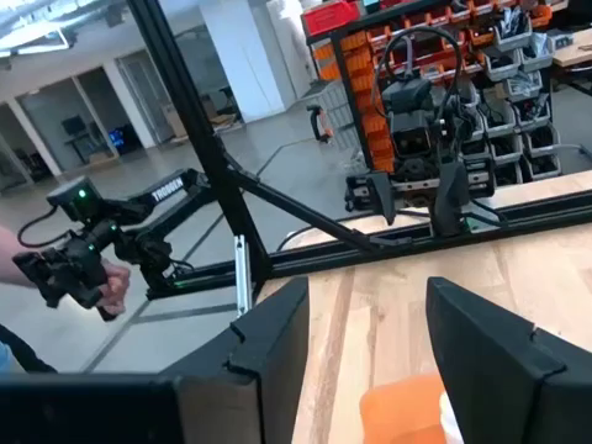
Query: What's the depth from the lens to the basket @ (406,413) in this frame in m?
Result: 0.402
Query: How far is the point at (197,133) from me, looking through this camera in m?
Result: 0.670
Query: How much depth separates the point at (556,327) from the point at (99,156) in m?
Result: 5.219
